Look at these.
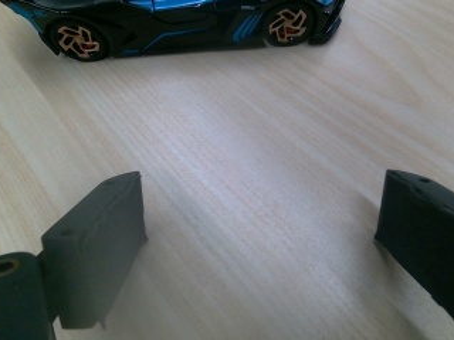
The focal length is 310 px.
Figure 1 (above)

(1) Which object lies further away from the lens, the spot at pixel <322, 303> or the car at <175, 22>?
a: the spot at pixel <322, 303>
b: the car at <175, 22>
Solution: b
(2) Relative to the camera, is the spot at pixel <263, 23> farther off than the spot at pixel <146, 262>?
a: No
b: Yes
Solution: b
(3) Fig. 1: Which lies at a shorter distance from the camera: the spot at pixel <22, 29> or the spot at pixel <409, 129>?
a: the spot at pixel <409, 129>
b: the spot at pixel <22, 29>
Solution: a
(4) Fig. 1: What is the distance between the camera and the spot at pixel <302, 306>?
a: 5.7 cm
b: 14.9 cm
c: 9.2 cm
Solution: c
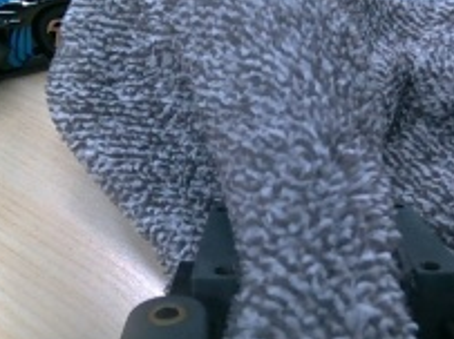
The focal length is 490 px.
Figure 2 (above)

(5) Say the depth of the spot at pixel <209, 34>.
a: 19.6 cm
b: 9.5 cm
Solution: b
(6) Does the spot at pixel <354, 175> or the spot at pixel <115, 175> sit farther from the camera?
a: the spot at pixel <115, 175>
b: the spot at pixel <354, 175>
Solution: a
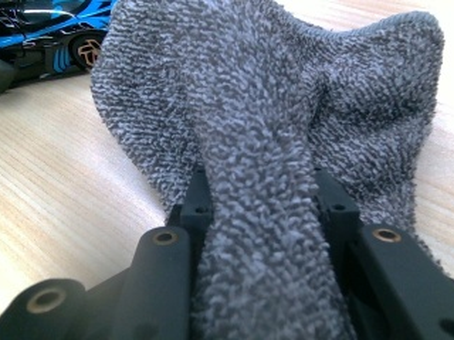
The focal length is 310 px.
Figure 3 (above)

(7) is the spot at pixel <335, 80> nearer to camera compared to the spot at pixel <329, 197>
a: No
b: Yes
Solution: a
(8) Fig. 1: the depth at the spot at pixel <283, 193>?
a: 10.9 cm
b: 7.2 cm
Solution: a
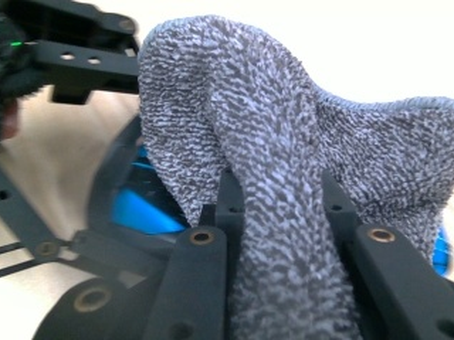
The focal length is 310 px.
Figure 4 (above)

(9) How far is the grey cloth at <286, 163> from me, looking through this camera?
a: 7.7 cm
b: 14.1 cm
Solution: a
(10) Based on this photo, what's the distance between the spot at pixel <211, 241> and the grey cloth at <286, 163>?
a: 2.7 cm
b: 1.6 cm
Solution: a
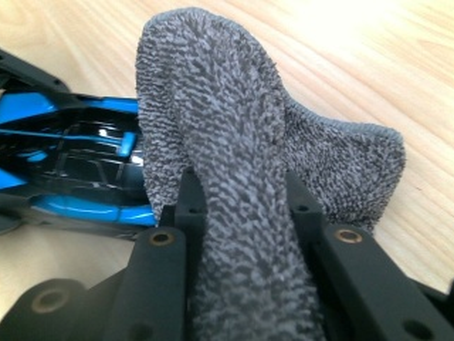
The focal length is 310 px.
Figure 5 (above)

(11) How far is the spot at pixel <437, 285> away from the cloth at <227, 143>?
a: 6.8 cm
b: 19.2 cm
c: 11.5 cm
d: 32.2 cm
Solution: c
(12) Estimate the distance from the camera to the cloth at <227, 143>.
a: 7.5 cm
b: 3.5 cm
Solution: a
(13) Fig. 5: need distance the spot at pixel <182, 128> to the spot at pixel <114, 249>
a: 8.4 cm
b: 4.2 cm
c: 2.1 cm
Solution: a
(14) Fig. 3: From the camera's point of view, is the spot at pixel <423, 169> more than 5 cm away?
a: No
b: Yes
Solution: b
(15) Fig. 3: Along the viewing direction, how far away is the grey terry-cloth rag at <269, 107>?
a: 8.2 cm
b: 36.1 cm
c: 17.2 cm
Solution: a
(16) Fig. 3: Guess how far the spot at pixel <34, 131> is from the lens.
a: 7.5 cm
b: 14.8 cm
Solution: b
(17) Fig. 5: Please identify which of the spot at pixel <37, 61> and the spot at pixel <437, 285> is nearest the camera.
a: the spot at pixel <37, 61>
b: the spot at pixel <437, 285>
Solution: b
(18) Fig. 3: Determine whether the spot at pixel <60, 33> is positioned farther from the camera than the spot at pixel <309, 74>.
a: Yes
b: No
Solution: a
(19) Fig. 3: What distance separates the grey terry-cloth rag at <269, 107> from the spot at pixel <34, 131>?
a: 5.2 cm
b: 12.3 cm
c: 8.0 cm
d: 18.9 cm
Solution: b
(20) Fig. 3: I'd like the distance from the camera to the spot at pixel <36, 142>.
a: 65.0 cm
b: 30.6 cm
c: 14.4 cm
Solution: c
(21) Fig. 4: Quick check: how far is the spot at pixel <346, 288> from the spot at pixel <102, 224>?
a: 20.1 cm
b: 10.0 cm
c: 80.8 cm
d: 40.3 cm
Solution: b
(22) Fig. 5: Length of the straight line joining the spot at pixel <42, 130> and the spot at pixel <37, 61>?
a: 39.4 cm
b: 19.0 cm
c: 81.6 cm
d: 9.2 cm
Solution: d
